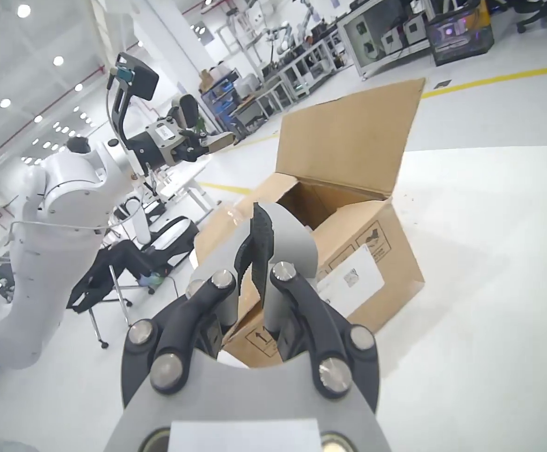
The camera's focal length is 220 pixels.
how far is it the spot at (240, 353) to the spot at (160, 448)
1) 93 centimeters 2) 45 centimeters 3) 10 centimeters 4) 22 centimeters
4
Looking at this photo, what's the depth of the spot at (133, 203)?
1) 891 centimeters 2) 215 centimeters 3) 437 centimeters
2
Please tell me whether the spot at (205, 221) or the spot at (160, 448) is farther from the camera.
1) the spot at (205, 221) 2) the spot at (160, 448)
1
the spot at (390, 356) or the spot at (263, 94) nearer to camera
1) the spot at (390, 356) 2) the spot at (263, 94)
1
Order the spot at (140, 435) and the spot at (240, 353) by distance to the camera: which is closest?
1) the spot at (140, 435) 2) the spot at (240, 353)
1
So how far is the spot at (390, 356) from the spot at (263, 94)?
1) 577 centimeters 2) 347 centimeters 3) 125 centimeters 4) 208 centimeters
1
